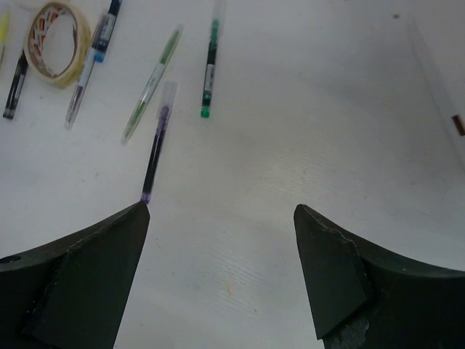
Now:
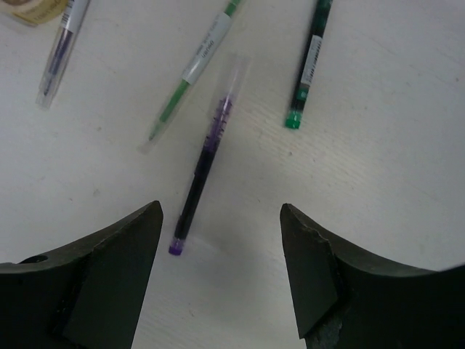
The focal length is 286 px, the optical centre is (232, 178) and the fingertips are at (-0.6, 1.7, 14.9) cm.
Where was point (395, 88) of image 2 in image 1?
[263, 84]
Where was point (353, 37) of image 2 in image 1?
[233, 62]
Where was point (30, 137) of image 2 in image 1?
[61, 147]
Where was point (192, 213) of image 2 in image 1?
[152, 176]
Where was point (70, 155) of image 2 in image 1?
[82, 154]
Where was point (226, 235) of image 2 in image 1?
[175, 188]
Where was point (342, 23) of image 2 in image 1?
[225, 56]
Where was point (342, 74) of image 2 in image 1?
[230, 83]
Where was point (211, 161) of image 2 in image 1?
[161, 143]
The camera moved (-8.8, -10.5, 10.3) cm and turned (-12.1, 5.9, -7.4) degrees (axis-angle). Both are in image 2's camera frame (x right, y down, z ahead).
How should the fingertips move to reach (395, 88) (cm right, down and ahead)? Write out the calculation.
Match in image 1: (263, 84)
Lens distortion: small
Without the rotation = (263, 84) rotated by (12.1, -5.9, 7.4) degrees = (252, 16)
Shift in x = 252 - 395 = -143 px
Pixels from centre = 252 - 232 = 20 px
Depth = (focal length · move right - pixels from centre · move ahead) / shift = (286 · (-8.8) - 20 · 10.3) / (-143) = (-2516.8 - 206) / (-143) = -2722.8 / (-143) = 19.0 cm
Right of the camera = (x - centre x) · depth / focal length = (395 - 232) · 19.0 / 286 = 10.8 cm
Down from the camera = (y - centre y) · depth / focal length = (88 - 178) · 19.0 / 286 = -6.0 cm
From the fingertips = (right, down, depth) - fingertips = (10.8, -6.0, 19.0) - (-0.6, 1.7, 14.9) = (11.4, -7.7, 4.1) cm
Between the fingers? no
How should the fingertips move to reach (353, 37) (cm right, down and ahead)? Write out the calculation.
Match in image 1: (233, 62)
Lens distortion: small
Without the rotation = (233, 62) rotated by (12.1, -5.9, 7.4) degrees = (223, -17)
Shift in x = 223 - 353 = -130 px
Pixels from centre = 223 - 232 = -9 px
Depth = (focal length · move right - pixels from centre · move ahead) / shift = (286 · (-8.8) - (-9) · 10.3) / (-130) = (-2516.8 - (-92.7)) / (-130) = -2424.1 / (-130) = 18.6 cm
Right of the camera ≈ 8.0 cm
Down from the camera ≈ -9.3 cm
From the fingertips = (right, down, depth) - fingertips = (8.0, -9.3, 18.6) - (-0.6, 1.7, 14.9) = (8.6, -11.0, 3.7) cm
Between the fingers? no
